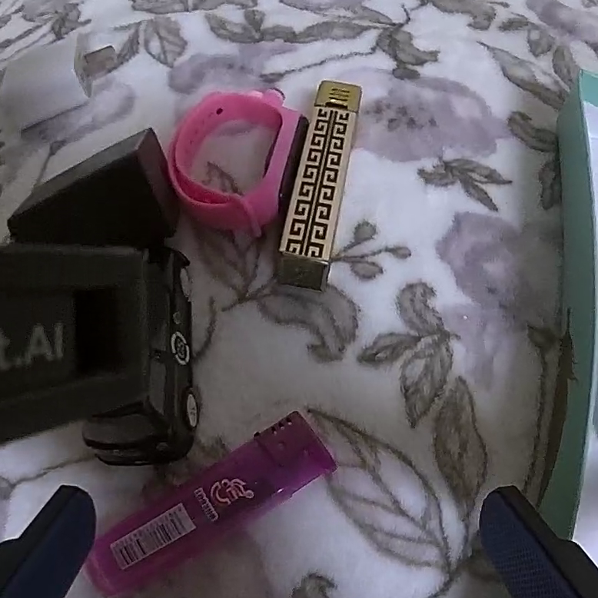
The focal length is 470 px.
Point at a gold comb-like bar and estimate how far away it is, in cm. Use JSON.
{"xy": [304, 252], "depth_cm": 13.4}
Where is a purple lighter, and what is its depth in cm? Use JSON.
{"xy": [287, 453], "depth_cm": 12.7}
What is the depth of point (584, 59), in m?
0.178
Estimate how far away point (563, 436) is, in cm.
11.3
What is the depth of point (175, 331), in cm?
14.0
